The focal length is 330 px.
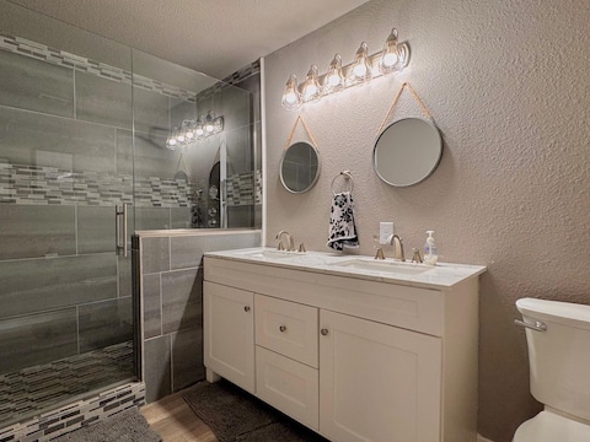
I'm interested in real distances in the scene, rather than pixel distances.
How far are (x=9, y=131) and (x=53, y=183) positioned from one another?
406mm

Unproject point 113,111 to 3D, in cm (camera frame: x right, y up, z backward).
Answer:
(-143, 86, -254)

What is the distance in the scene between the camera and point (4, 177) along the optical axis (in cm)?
206

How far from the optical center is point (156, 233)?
201cm

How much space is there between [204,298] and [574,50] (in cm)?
217

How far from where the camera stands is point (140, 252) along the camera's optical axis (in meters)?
1.88

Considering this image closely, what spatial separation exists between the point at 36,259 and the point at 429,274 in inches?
98.1

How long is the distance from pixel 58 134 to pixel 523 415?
3146 millimetres

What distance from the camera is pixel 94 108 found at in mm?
2456

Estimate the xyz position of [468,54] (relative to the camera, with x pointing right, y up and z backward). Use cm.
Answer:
(80, 77, -164)

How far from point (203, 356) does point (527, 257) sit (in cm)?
187

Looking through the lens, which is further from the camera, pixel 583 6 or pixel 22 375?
pixel 22 375

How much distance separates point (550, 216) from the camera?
143 cm

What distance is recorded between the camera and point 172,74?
2.54 meters

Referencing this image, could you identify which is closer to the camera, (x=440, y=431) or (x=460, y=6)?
(x=440, y=431)

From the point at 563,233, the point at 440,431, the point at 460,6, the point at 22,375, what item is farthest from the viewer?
the point at 22,375

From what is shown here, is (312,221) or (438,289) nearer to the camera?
(438,289)

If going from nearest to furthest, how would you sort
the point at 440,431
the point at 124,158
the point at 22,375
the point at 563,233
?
1. the point at 440,431
2. the point at 563,233
3. the point at 22,375
4. the point at 124,158

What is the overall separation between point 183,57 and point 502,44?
2.10 m

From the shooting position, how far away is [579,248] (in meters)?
1.37

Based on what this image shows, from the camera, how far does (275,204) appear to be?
252 centimetres

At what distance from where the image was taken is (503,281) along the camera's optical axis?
1.54 meters

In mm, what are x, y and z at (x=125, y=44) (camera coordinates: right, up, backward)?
(-1227, 1271, -2350)
